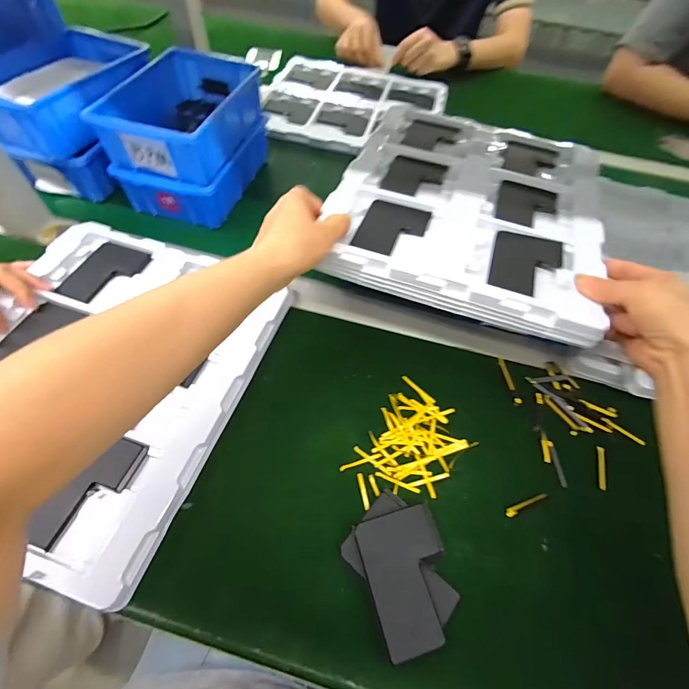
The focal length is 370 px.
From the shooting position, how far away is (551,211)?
16.36 inches

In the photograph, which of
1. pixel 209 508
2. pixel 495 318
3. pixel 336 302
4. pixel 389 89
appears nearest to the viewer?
pixel 209 508

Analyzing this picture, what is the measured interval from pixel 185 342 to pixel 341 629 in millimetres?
228

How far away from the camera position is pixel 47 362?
18.3 centimetres

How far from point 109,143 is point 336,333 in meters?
0.339

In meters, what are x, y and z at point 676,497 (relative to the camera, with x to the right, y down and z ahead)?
(0.235, 0.109, 0.262)

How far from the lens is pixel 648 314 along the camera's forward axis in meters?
0.287

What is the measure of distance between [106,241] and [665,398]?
58.2cm

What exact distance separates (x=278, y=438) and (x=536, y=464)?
23.7cm

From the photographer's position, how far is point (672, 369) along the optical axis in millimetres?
280

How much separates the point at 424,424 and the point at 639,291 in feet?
0.670

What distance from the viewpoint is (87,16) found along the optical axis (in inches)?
31.98

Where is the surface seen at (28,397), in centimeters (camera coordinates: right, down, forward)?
(-14.9, 2.5, 17.4)

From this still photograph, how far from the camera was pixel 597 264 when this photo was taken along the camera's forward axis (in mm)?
356

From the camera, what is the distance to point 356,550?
11.21 inches

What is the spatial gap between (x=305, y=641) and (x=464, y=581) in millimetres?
125

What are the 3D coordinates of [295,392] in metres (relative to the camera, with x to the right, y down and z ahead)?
(-0.047, 0.047, 0.356)

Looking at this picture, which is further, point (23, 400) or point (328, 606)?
point (328, 606)

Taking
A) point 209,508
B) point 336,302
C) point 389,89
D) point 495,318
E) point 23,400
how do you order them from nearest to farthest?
point 23,400 < point 209,508 < point 495,318 < point 336,302 < point 389,89

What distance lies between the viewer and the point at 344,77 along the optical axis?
2.433 ft

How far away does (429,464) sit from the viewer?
0.330 m

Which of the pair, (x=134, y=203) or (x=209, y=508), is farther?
(x=134, y=203)

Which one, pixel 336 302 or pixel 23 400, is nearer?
pixel 23 400
